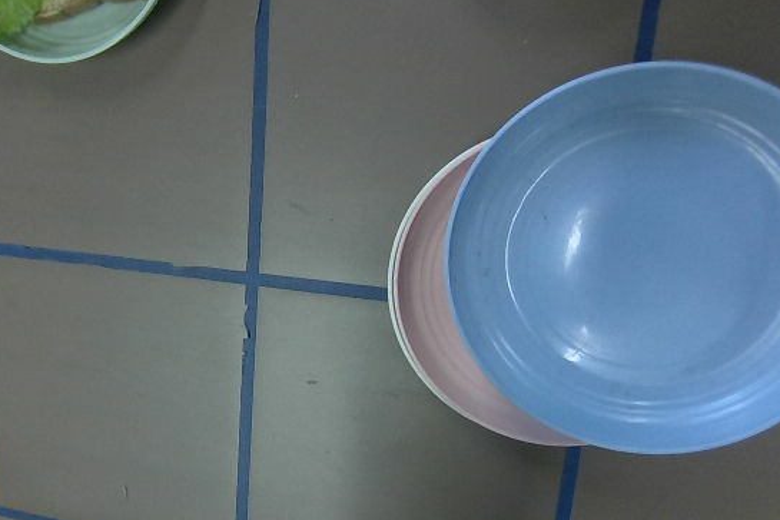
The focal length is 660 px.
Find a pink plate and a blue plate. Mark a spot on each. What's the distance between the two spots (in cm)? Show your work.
Pink plate: pixel (437, 353), depth ≈ 45.2 cm
Blue plate: pixel (617, 260), depth ≈ 39.8 cm
Offset in the image plane ≈ 11.6 cm
Depth offset = 45.2 - 39.8 = 5.4 cm
Total distance = sqrt(offset in the image plane^2 + depth offset^2) = sqrt(11.6^2 + 5.4^2) = 12.8 cm
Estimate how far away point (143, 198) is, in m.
0.498
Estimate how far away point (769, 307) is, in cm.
35.3
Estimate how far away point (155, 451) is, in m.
0.543
